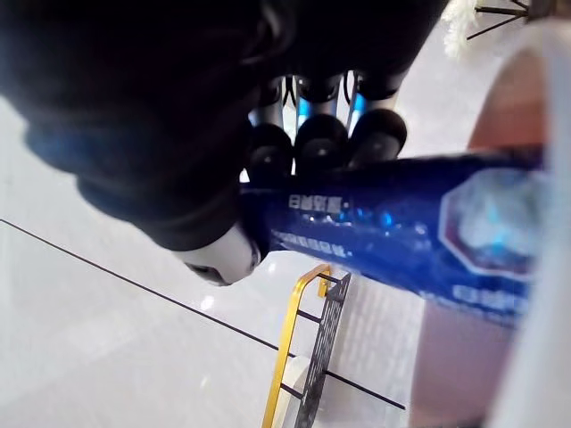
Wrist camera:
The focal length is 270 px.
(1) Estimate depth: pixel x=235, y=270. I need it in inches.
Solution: ~3.8 in.
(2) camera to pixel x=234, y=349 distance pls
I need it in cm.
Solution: ~56.9 cm.
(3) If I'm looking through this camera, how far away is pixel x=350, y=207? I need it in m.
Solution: ~0.078 m.
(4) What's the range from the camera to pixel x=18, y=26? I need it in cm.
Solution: ~3.9 cm.
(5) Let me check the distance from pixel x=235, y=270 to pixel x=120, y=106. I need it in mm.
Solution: ~65 mm.
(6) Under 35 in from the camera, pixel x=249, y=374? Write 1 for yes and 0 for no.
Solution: 1
